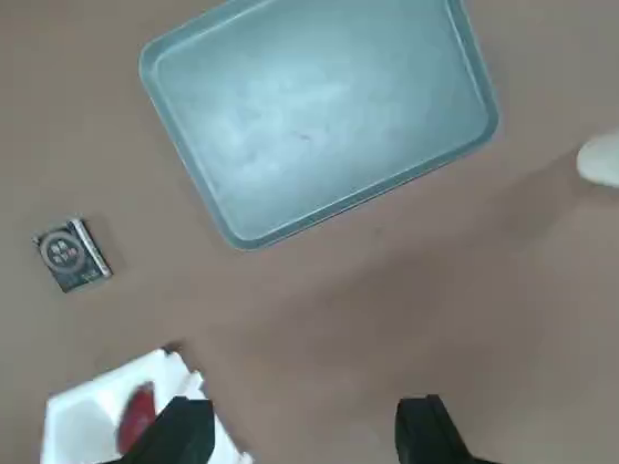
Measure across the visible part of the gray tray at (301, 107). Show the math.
Physical span ≈ 35.3 cm
Edge pixels: (181, 154), (467, 23)
Span in the image = √((467 - 181)² + (154 - 23)²) = 315 px
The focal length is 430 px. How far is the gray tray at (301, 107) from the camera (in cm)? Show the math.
Distance from the camera = focal length · physical span / span in the image = 430 · 35.3 / 315 = 48.2 cm
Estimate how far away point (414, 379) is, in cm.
56.8
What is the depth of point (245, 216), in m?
0.510
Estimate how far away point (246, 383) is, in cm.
56.3
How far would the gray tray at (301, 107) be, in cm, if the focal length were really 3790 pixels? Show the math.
Distance from the camera = focal length · physical span / span in the image = 3790 · 35.3 / 315 = 424.7 cm
